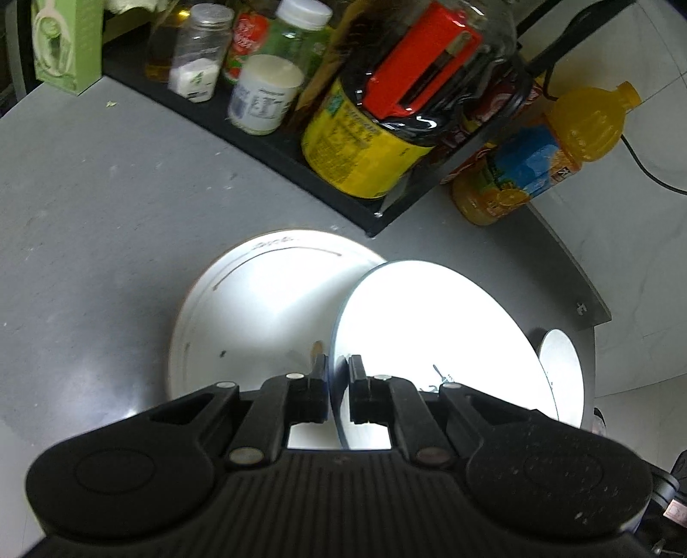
**Distance of the point at <88, 128> from the lens? Tell me briefly.**
About 190 mm.

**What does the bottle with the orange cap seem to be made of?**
It seems to be made of clear plastic.

**I want to know how far the point at <363, 145> is from the camera. Answer in a sentence.**
It's roughly 216 mm from the lens.

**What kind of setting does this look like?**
A kitchen counter

**Does the black rack at <275, 146> appear closer to the camera than the point at <557, 216> in this picture? Write 1 for yes and 0 for no.**
1

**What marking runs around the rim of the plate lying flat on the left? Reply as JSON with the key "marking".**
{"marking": "thin brownish line"}

**The point at <596, 196> or the point at <314, 50>, which one's closer? Answer in a sentence.**
The nearer one is the point at <314, 50>.

